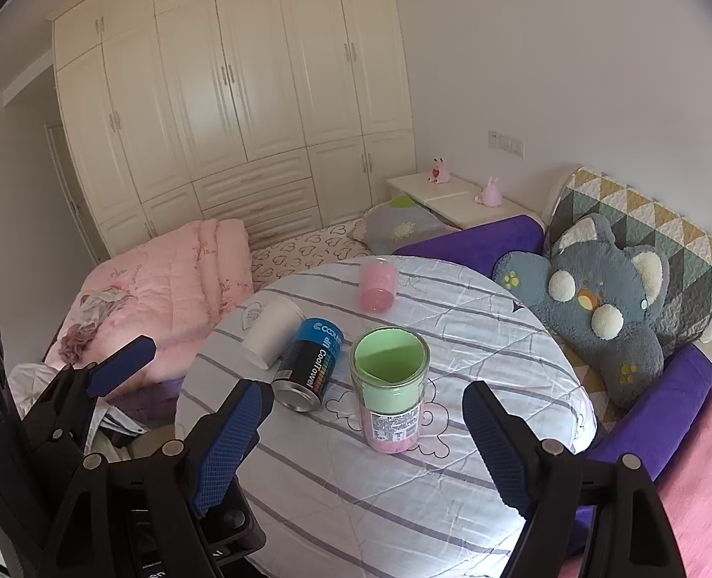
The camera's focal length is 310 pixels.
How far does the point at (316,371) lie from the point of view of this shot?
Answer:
34.7 cm
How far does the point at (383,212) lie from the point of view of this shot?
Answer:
146.9 cm
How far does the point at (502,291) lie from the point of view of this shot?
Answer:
48.9 cm
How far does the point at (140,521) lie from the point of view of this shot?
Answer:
6.1 cm
